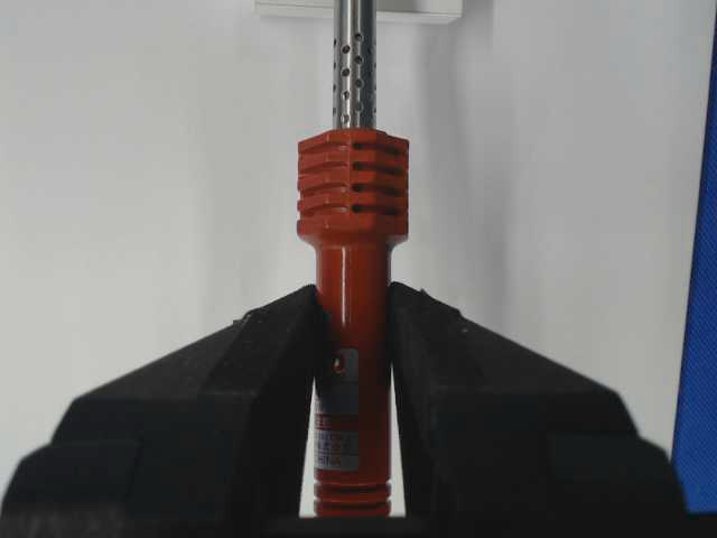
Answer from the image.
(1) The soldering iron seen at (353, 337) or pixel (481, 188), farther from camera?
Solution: pixel (481, 188)
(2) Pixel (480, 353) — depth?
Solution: 101 mm
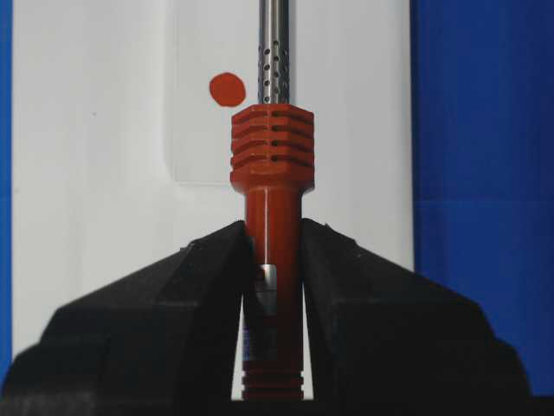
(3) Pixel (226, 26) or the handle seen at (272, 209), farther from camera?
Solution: pixel (226, 26)
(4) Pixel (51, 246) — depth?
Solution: 295 mm
